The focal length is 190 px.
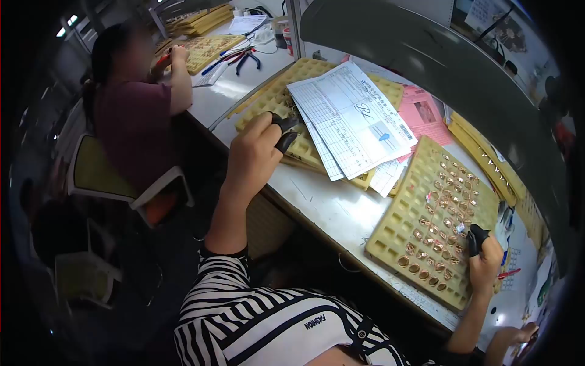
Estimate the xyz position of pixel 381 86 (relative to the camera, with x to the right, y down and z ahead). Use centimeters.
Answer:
(17.7, -20.2, 32.0)

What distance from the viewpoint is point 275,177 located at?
33.3cm

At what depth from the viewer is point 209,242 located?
30.7cm

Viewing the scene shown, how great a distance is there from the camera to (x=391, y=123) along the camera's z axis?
0.276 meters

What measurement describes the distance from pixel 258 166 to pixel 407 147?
9.13 inches

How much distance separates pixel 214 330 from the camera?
129 mm

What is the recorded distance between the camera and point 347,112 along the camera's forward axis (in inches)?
11.59

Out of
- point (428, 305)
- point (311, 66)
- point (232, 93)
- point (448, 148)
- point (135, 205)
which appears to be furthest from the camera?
point (232, 93)

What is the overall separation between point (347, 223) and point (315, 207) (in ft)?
0.192

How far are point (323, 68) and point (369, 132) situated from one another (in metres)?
0.209

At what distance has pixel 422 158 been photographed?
289 mm

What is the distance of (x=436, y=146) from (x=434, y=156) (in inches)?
1.12

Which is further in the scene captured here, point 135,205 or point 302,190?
point 135,205

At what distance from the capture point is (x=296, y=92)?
1.033ft

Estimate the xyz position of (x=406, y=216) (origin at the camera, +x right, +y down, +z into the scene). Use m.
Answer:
(0.175, 0.051, 0.256)

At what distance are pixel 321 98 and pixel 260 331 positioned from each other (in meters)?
0.357

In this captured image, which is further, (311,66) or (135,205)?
(135,205)

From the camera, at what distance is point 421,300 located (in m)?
0.217

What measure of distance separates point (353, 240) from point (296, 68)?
1.265 ft

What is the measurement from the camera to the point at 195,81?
1.588 feet

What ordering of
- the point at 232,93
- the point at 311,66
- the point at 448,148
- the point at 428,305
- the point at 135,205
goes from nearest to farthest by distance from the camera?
the point at 428,305 → the point at 448,148 → the point at 311,66 → the point at 135,205 → the point at 232,93

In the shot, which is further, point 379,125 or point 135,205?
point 135,205

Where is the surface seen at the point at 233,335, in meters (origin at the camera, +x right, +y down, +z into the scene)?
(-0.062, 0.152, 0.134)
